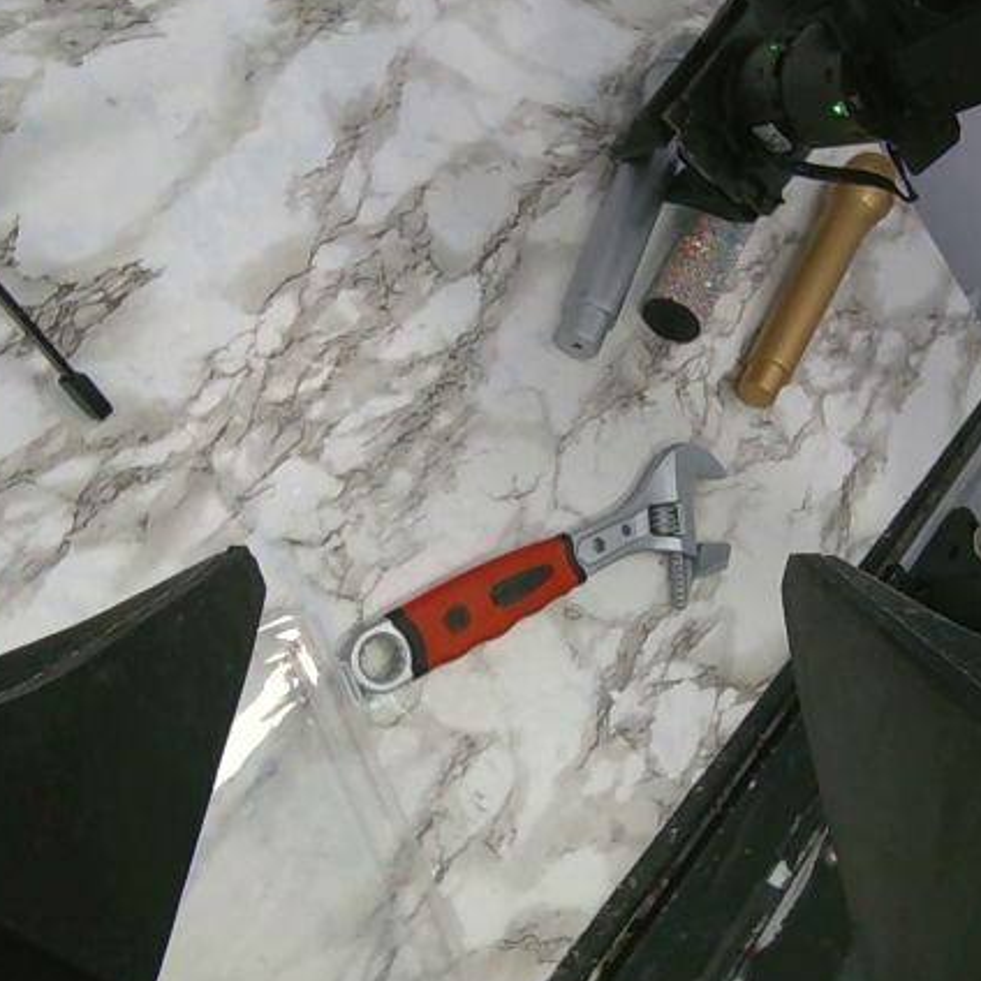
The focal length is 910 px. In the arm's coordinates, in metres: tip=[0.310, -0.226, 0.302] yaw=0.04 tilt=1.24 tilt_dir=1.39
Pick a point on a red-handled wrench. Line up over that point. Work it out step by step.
Red-handled wrench: at (463, 614)
Where the gripper would land: (192, 678)
Error right in the image ≈ 0.117 m
Error up in the image ≈ 0.033 m
Image right, in the arm's axes = (cos(yaw), sin(yaw)) = (cos(0.04), sin(0.04)) = (0.999, 0.040)
Image up, in the arm's axes = (-sin(yaw), cos(yaw)) = (-0.040, 0.999)
Move = error right × image right + error up × image up = 0.117 × (0.999, 0.040) + 0.033 × (-0.040, 0.999) = (0.116, 0.038) m
Goal = tip + move = (0.310, -0.226) + (0.116, 0.038) = (0.426, -0.188) m
Length of the move = √(0.116² + 0.038²) = 0.122 m
Lined up before moving (within 0.02 m)? 0.122 ≥ 0.02, so no
